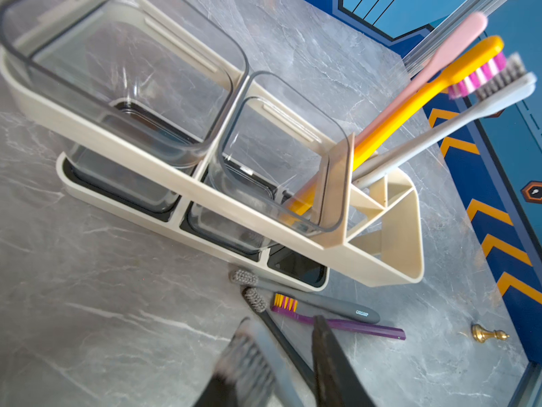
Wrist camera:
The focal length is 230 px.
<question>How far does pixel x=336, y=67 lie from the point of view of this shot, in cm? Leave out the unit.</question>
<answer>40.3</answer>
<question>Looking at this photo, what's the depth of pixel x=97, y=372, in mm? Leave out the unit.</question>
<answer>145</answer>
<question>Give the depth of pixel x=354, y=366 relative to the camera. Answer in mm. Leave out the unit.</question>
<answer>231</answer>
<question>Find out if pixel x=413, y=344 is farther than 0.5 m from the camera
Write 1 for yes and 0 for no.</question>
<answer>0</answer>
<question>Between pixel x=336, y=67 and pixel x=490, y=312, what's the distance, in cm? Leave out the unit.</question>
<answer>51.1</answer>
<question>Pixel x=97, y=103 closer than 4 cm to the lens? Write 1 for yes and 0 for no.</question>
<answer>0</answer>
